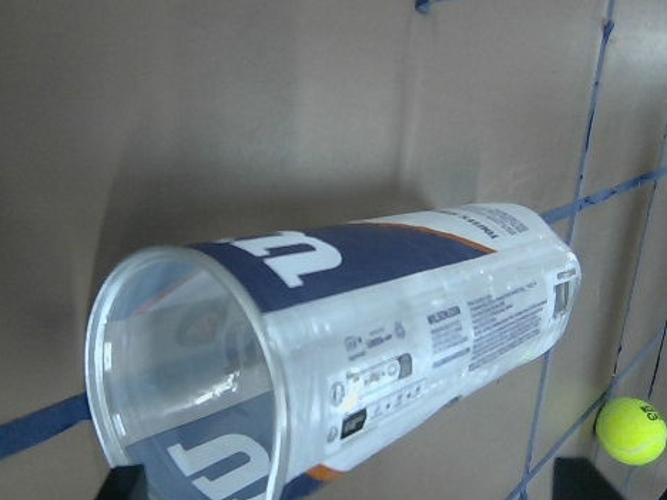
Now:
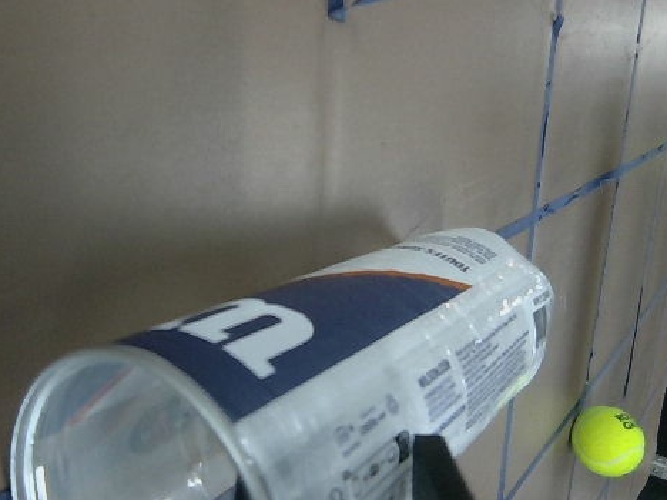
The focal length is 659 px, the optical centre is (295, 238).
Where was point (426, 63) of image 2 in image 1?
[491, 55]
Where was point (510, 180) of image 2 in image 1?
[556, 169]
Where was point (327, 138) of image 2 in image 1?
[406, 113]
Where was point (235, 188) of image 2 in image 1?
[333, 148]
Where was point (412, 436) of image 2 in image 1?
moved
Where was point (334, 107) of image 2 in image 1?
[414, 87]
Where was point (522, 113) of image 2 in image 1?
[571, 108]
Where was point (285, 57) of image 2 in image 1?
[380, 41]
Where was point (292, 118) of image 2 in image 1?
[381, 94]
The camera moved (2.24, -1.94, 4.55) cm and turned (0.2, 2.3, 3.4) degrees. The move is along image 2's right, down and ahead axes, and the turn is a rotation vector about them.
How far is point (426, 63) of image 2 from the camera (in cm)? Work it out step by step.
In image 1: (491, 55)
Lens distortion: small
With the camera's turn undone = (491, 55) rotated by (-0.2, -2.3, -3.4) degrees = (451, 49)
Parallax in x = 451 − 426 = 25 px
Pixels from centre = 451 − 295 = 156 px
Depth = (focal length × move right − pixels from centre × move ahead) ÷ parallax = (659 × 2.24 − 156 × 4.55) ÷ 25 = (1476.16 − 709.8) ÷ 25 = 766.36 ÷ 25 = 30.7 cm
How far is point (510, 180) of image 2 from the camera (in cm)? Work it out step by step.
In image 1: (556, 169)
Lens distortion: small
With the camera's turn undone = (556, 169) rotated by (-0.2, -2.3, -3.4) degrees = (521, 158)
Parallax in y = 158 − 180 = -22 px
Pixels from centre = 158 − 238 = -80 px
Depth = (focal length × move down − pixels from centre × move ahead) ÷ parallax = (659 × (-1.94) − (-80) × 4.55) ÷ (-22) = (-1278.46 − (-364)) ÷ (-22) = -914.46 ÷ (-22) = 41.6 cm
